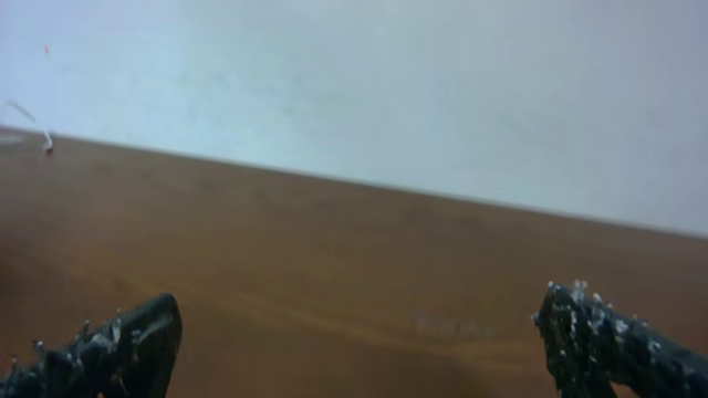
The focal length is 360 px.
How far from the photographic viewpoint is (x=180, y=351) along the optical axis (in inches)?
11.88

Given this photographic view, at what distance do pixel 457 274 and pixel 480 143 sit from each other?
0.242 metres

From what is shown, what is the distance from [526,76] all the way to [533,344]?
1.228 feet

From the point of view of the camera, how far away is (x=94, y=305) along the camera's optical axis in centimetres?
33.7

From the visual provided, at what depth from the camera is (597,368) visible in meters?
0.074

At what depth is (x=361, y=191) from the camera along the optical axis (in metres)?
0.610

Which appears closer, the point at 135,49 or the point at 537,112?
the point at 537,112

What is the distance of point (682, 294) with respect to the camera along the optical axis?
43.0cm

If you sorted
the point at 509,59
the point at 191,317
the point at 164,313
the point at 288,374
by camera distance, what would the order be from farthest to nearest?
the point at 509,59 → the point at 191,317 → the point at 288,374 → the point at 164,313

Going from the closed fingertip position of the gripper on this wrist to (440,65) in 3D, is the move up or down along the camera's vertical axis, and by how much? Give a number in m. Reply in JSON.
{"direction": "up", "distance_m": 0.233}

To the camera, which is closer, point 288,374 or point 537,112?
point 288,374

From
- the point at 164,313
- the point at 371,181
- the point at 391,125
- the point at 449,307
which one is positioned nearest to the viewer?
the point at 164,313

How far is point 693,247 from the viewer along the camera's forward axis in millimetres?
535

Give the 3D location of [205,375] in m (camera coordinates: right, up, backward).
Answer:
(-0.116, -0.142, -0.284)

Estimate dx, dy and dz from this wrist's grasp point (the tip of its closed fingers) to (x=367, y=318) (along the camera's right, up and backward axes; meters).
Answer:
(0.017, -0.085, -0.259)

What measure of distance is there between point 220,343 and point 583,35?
1.920 feet

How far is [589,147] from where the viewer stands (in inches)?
21.37

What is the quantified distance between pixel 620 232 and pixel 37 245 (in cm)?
79.7

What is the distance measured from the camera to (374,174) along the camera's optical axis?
62.8 centimetres

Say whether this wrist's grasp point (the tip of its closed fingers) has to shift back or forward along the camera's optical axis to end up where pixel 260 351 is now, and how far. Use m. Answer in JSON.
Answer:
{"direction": "forward", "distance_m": 0.214}

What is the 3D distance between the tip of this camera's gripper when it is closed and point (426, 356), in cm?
25.7

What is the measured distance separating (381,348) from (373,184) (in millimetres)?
353

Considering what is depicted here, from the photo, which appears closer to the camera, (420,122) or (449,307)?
(449,307)

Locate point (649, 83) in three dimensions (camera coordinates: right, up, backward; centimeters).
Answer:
(41.8, 15.9, -49.7)

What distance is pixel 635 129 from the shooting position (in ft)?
1.711

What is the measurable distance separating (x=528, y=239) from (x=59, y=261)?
0.589 metres

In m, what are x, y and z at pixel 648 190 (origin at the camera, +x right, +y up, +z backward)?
(0.463, 0.010, -0.552)
